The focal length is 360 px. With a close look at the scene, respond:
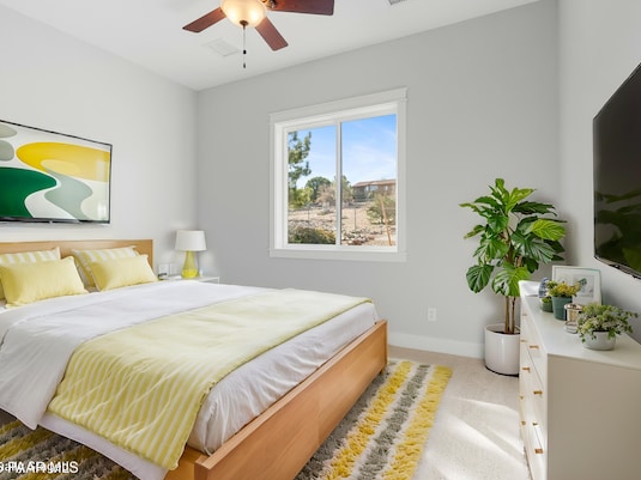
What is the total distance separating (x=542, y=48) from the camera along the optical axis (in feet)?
9.16

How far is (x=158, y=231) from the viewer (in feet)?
14.2

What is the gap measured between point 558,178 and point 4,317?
12.8ft

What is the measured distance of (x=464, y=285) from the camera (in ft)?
10.3

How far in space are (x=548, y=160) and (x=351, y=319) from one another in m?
2.08

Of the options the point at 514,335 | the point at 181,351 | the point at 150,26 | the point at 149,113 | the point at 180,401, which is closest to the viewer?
the point at 180,401

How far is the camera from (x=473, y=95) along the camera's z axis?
3.07 m

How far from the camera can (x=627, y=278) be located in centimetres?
141

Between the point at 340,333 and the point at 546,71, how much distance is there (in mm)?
2660

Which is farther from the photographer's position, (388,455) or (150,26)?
(150,26)

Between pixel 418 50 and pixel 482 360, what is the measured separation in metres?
2.89

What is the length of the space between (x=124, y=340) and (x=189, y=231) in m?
2.78

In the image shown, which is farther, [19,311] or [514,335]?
[514,335]

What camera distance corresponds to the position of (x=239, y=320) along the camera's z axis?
2.11 meters

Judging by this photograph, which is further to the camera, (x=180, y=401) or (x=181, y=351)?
(x=181, y=351)

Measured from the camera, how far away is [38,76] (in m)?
3.25

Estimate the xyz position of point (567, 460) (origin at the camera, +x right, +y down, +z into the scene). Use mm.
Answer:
(748, 667, 1045)

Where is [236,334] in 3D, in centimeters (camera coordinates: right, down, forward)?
(-41, 47, 182)

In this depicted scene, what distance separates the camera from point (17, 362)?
6.34ft

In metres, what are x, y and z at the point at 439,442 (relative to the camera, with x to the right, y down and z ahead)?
(0.64, 1.08, 1.89)

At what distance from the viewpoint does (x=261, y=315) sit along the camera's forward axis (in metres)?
2.22

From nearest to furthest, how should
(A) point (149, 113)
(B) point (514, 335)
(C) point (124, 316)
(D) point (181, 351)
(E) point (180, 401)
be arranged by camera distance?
(E) point (180, 401), (D) point (181, 351), (C) point (124, 316), (B) point (514, 335), (A) point (149, 113)

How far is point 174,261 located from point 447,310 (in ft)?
10.7
